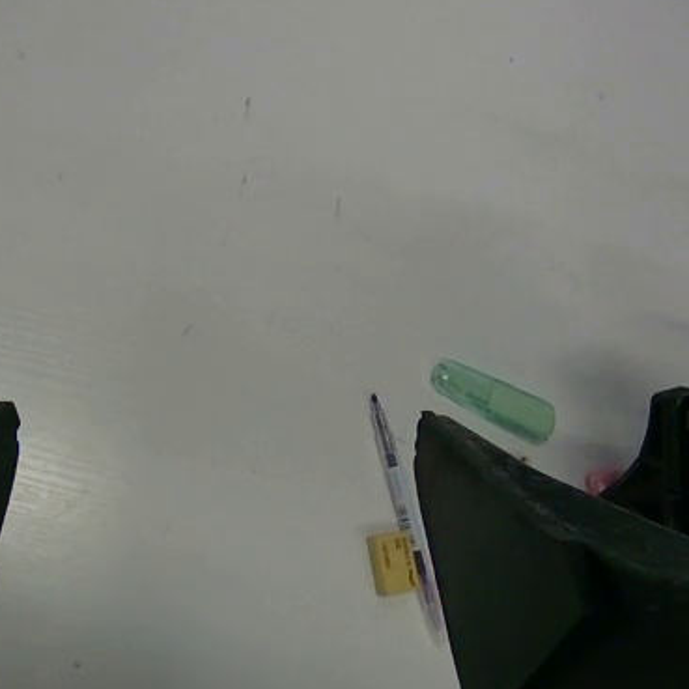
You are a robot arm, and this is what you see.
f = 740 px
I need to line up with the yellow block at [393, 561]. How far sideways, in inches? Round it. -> right: 4 inches
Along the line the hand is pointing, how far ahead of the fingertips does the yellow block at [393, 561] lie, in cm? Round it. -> 8 centimetres
